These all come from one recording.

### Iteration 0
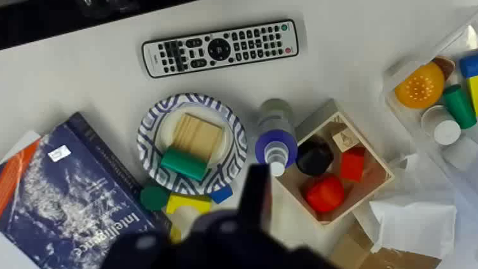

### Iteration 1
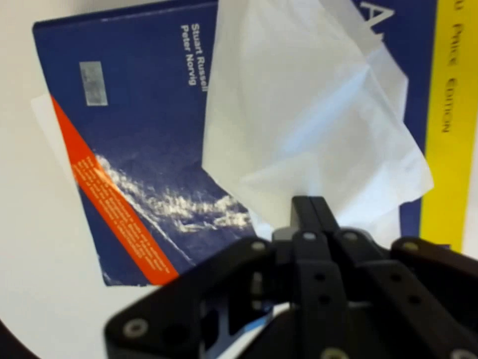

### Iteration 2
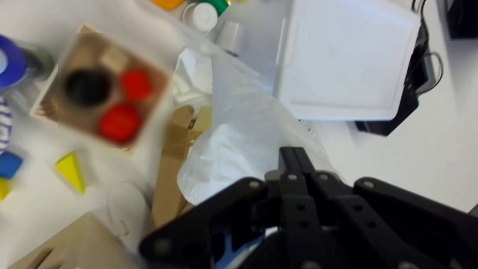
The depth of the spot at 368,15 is 455 millimeters.
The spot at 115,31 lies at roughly 401 millimeters from the camera.
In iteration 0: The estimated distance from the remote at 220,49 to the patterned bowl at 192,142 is 140 millimeters.
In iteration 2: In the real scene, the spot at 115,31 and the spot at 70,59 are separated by 84 millimeters, point to point.
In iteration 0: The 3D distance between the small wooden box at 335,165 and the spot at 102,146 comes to 327 millimeters.
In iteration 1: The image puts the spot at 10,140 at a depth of 276 millimeters.
